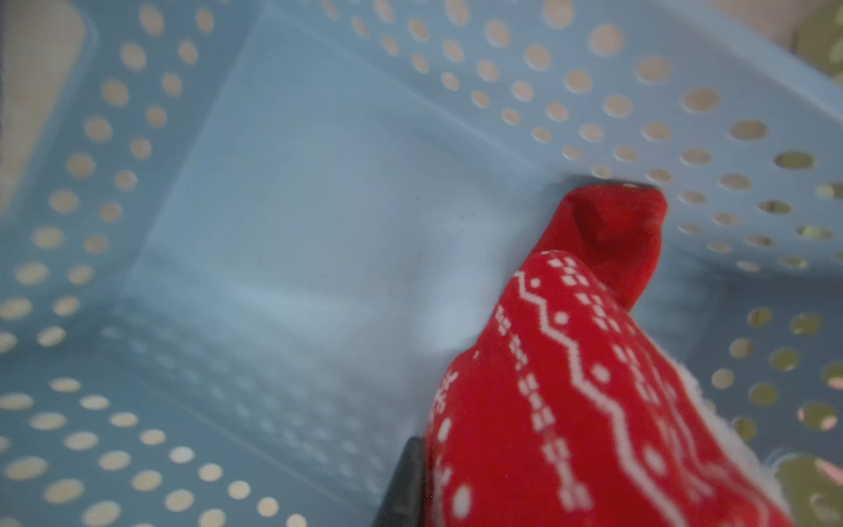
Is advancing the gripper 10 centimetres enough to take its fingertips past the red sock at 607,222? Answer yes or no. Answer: Yes.
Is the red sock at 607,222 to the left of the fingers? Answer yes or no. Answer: No.
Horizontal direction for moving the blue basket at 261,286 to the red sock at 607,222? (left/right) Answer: Right.
